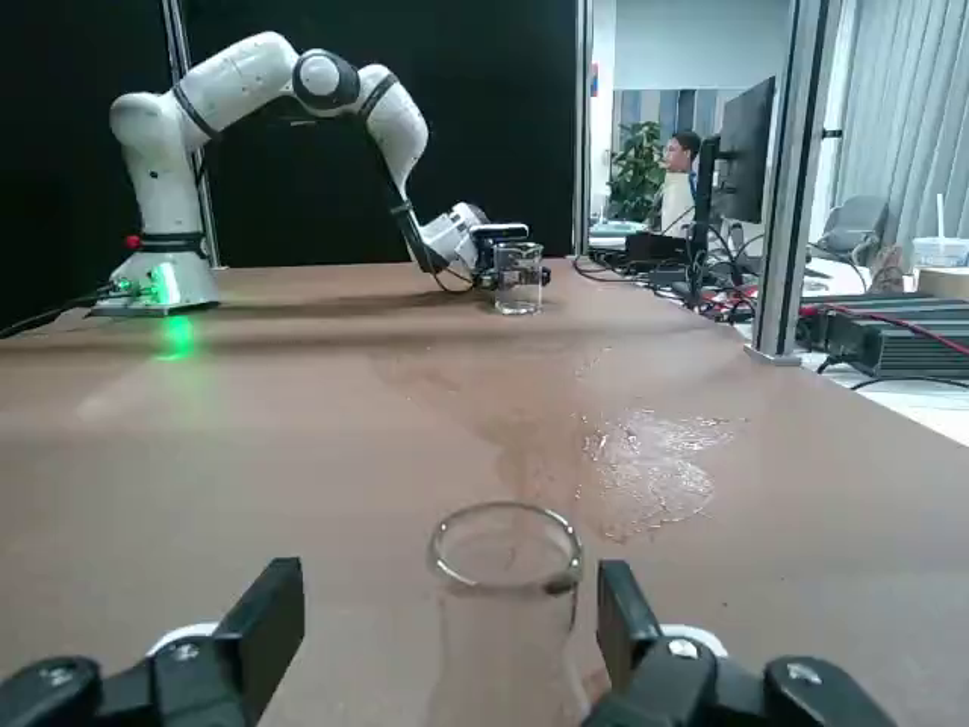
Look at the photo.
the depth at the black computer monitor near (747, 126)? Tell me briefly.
The black computer monitor near (747, 126) has a depth from the camera of 1435 millimeters.
